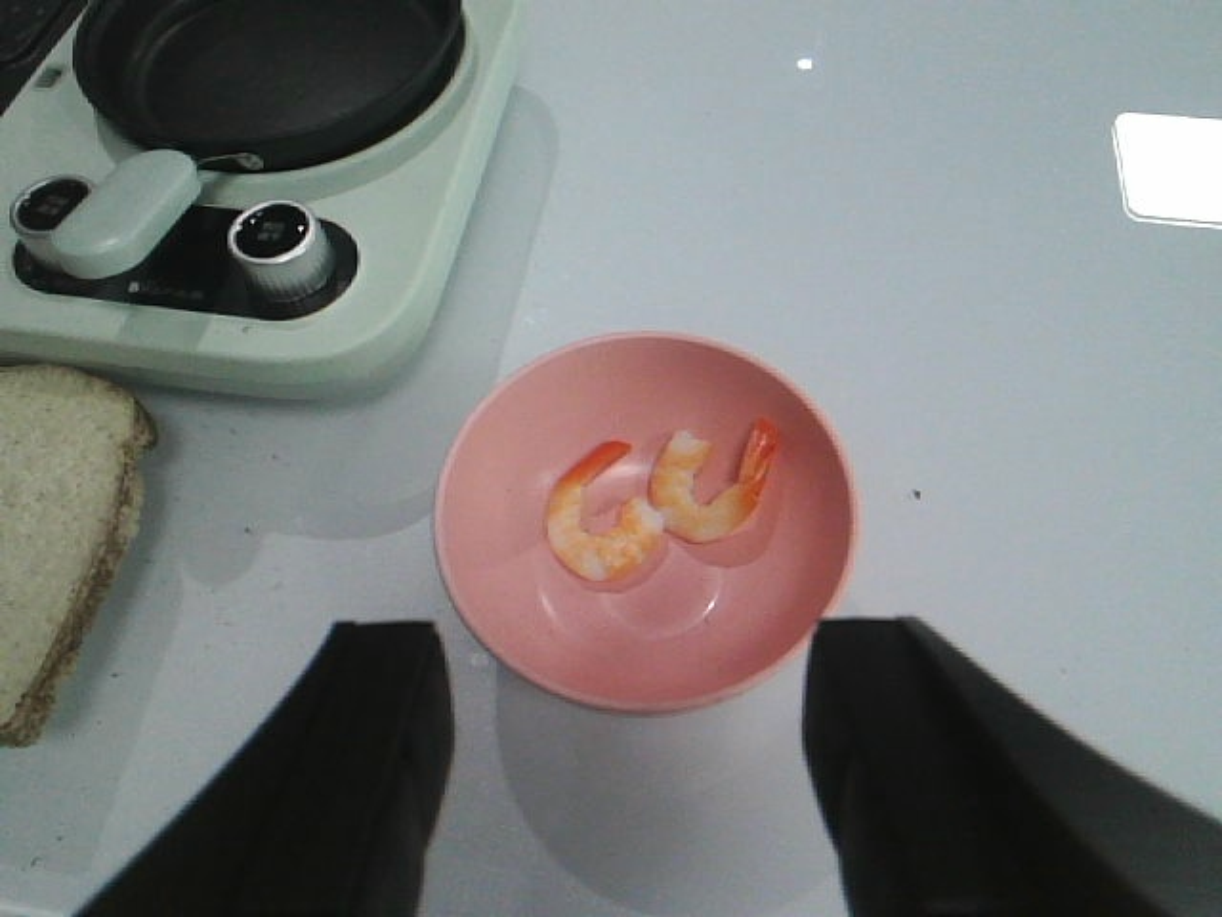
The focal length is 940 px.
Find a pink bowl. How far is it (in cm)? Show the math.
Position in the image: (680, 635)
Edge pixels: (436, 522), (854, 522)
Apparent size = 854 - 436 = 418 px
Physical size ~ 13.2 cm
Depth = focal length * physical size / apparent size = 940 * 13.2 / 418 = 29.7 cm
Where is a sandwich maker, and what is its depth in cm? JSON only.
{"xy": [239, 182], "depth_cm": 38.1}
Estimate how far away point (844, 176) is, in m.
0.453
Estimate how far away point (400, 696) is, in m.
0.097
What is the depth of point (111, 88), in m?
0.401
